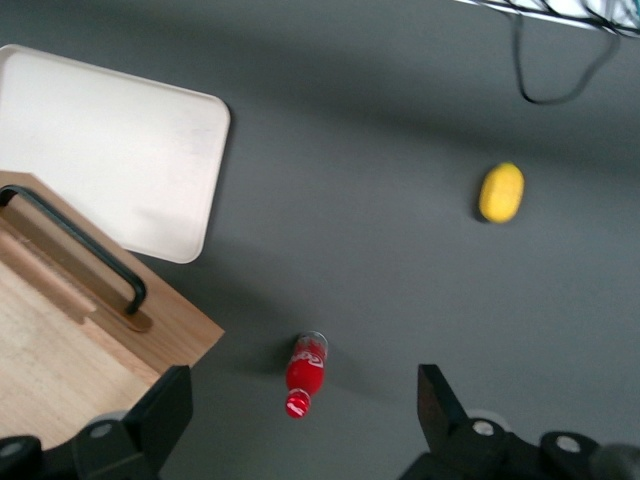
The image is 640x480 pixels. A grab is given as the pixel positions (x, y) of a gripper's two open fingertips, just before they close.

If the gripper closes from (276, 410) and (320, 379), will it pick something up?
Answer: Yes

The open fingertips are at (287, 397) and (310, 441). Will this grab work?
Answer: No

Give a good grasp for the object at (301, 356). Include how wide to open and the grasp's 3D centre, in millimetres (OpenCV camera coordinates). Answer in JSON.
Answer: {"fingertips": [[273, 383], [327, 394]], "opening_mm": 70, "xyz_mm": [-30, 189, 488]}

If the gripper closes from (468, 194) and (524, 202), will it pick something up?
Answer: Yes

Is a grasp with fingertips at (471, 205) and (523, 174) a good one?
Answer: Yes

